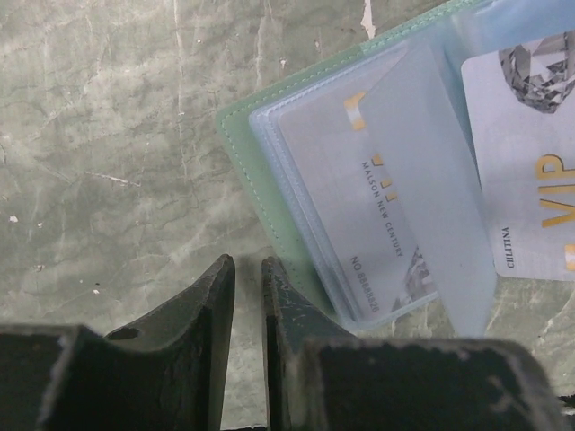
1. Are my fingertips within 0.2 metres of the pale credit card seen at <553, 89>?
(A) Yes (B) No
(A) Yes
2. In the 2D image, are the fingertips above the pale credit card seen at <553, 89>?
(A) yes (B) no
(B) no
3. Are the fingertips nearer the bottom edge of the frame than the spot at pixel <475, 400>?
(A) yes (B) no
(B) no
